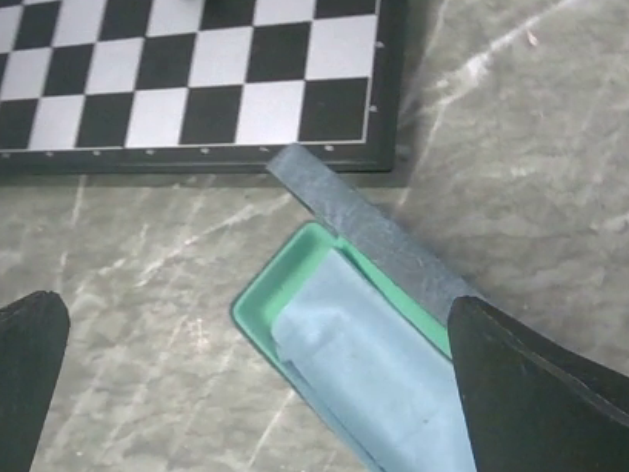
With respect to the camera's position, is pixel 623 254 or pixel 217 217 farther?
pixel 217 217

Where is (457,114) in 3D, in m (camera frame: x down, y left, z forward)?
(-0.062, -0.072, 0.342)

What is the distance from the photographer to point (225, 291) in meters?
0.357

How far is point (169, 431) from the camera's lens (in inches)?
13.66

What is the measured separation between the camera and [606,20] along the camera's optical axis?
0.330m

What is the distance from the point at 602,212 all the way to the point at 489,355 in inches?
8.29

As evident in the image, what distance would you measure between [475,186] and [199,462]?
195 mm

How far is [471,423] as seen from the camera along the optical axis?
0.136 metres

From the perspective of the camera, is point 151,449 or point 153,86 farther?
point 153,86

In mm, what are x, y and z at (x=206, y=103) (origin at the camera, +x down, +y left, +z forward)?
(-74, 60, 368)

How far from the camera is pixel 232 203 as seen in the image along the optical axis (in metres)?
0.371

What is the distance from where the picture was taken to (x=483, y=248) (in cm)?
32.0

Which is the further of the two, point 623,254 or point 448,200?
point 448,200

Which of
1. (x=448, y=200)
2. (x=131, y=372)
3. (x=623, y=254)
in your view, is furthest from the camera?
(x=131, y=372)

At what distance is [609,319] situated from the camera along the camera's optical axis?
29.4 cm

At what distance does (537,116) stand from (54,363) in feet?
0.860

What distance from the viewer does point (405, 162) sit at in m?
0.344

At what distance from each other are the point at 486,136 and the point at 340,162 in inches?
2.88

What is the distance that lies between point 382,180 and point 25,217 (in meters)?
0.232

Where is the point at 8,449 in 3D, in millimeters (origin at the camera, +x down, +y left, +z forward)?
(39, 55, 118)

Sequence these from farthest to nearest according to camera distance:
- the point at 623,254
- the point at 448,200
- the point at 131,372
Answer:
the point at 131,372 → the point at 448,200 → the point at 623,254

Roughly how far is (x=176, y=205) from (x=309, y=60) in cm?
11.2

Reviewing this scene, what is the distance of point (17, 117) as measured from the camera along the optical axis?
1.361ft
